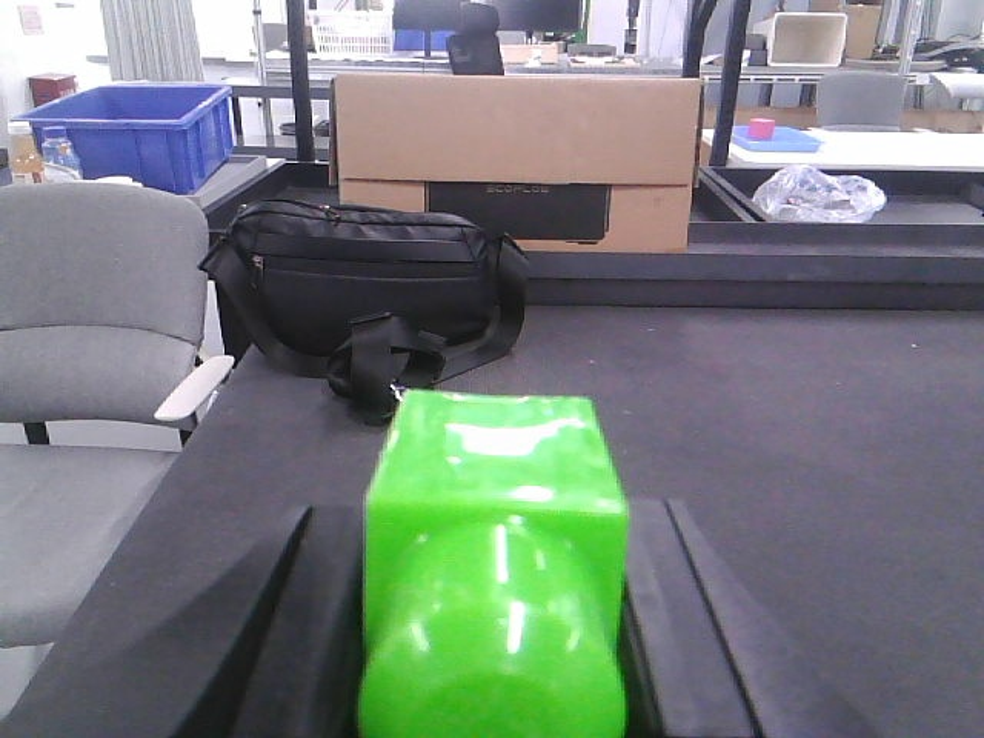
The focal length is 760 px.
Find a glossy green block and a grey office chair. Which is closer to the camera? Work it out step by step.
Glossy green block: at (495, 598), depth ≈ 7.6 cm
Grey office chair: at (91, 308), depth ≈ 124.4 cm
Comparison: 7.6 < 124.4
Closer to the camera: glossy green block
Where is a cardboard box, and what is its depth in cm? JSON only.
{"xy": [517, 154], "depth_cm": 94.8}
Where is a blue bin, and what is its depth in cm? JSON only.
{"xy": [132, 132], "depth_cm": 146.4}
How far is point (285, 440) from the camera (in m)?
0.716
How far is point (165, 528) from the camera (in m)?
0.604
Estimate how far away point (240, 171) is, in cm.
168.5
